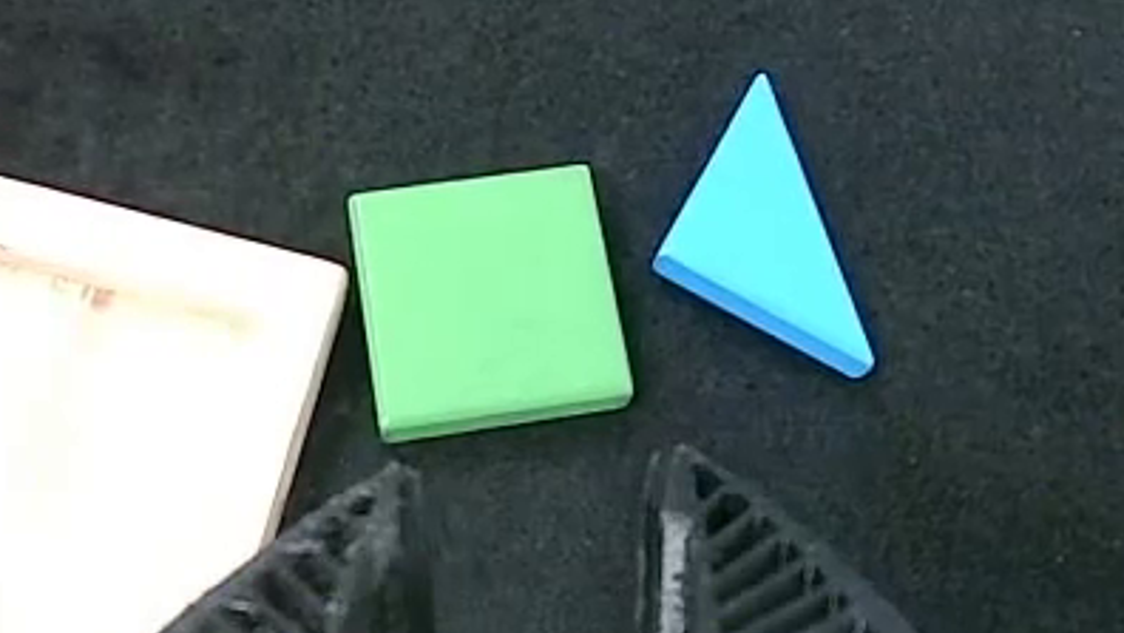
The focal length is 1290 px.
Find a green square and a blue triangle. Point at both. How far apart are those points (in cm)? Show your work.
Green square: at (486, 299), depth ≈ 18.0 cm
Blue triangle: at (747, 245), depth ≈ 18.5 cm
Offset across the image ≈ 3.8 cm
Depth offset = 18.5 - 18.0 = 0.5 cm
Total distance = sqrt(offset across the image^2 + depth offset^2) = sqrt(3.8^2 + 0.5^2) = 3.8 cm
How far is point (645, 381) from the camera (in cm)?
18.7
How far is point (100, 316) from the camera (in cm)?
18.5
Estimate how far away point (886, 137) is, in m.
0.201
